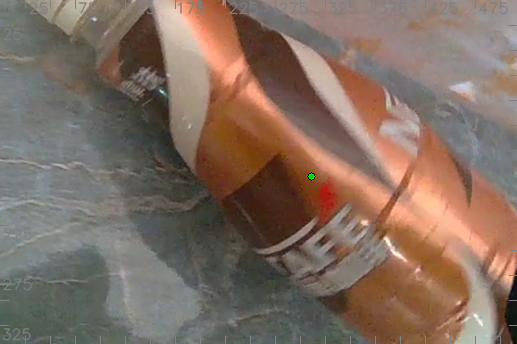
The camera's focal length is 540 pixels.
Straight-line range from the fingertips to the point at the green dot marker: 1.5 inches.
